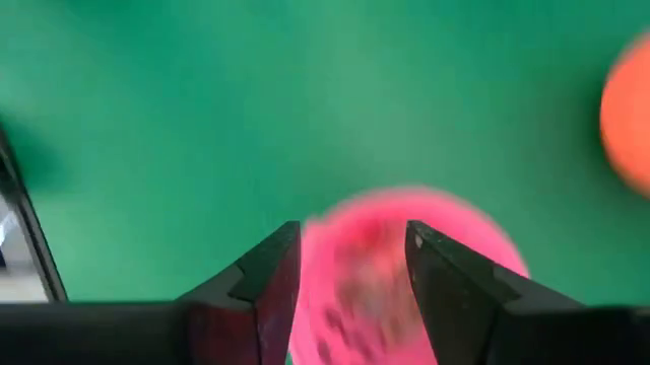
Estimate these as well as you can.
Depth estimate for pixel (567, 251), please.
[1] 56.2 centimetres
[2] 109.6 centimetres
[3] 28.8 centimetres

[3] 28.8 centimetres

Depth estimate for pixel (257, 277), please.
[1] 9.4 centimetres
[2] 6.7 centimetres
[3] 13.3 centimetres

[2] 6.7 centimetres

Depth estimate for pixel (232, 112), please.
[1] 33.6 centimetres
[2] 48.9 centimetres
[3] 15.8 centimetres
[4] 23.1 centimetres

[1] 33.6 centimetres

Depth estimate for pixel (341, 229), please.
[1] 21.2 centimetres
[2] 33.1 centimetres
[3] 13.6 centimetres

[1] 21.2 centimetres

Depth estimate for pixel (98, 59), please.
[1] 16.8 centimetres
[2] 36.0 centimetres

[2] 36.0 centimetres

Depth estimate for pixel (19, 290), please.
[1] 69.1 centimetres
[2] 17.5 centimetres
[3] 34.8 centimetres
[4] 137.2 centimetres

[3] 34.8 centimetres

